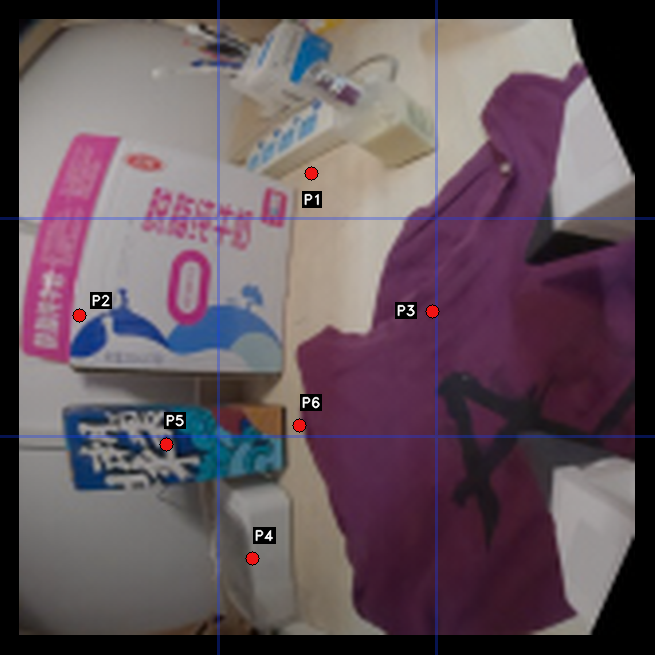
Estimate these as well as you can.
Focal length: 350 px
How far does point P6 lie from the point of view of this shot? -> About 34.1 cm.
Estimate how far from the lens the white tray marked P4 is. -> About 30.1 cm.
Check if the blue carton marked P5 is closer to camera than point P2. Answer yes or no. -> No.
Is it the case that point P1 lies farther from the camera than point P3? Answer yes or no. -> Yes.
